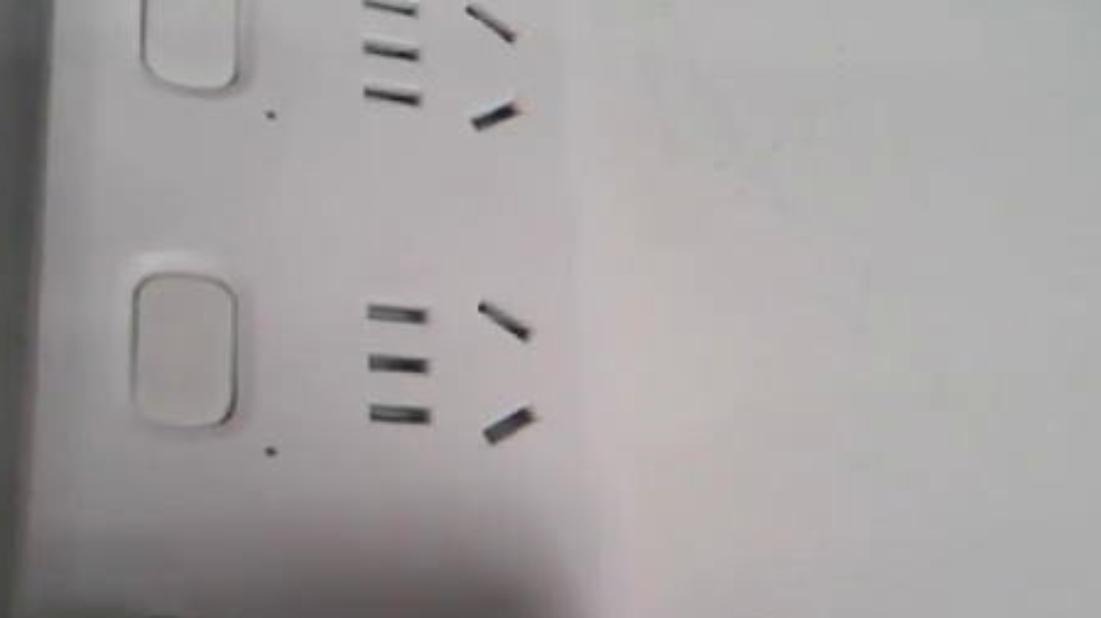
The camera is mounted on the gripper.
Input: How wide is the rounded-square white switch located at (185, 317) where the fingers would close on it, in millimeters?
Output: Approximately 11 millimeters.
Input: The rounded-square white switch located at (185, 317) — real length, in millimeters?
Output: Approximately 16 millimeters.
